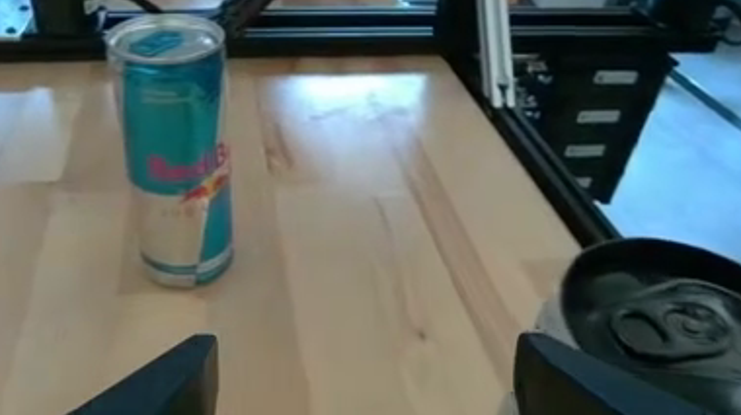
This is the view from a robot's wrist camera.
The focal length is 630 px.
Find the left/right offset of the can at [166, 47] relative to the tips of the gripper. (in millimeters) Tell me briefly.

Looks like 71mm left.

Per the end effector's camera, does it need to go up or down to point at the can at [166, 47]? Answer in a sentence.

Head up to aim at the can at [166, 47].

